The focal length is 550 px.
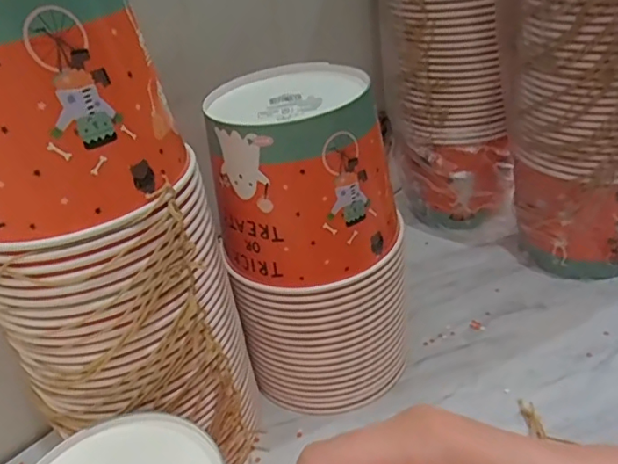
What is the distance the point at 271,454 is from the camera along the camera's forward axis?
0.471m

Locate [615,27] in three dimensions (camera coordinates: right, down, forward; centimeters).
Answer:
(24.9, -16.6, 44.6)

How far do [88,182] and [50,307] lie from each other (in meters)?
0.085

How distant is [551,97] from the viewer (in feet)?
1.692

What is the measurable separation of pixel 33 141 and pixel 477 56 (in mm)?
451

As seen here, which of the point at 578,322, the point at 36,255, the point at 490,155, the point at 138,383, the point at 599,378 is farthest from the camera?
the point at 490,155

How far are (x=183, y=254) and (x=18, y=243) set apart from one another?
0.095m

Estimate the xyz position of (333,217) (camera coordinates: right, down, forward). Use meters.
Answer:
(0.018, -0.011, 0.405)

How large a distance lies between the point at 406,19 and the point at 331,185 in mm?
295

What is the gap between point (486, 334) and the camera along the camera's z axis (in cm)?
55.5

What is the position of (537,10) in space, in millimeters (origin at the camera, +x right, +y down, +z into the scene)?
(206, -199, 494)

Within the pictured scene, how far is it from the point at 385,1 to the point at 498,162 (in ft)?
0.744

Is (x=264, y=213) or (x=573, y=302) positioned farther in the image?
(x=573, y=302)

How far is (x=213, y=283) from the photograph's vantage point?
0.401 metres

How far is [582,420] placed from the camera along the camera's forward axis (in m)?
0.457

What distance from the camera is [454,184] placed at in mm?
647

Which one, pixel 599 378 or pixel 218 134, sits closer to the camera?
pixel 218 134

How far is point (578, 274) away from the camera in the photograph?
604 mm

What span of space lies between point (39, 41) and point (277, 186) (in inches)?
6.83

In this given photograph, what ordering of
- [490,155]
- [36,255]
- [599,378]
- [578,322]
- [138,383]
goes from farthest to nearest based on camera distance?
[490,155] → [578,322] → [599,378] → [138,383] → [36,255]

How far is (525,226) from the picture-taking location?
61.6 centimetres

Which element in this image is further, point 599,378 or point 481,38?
point 481,38

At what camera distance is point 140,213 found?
32.7 centimetres
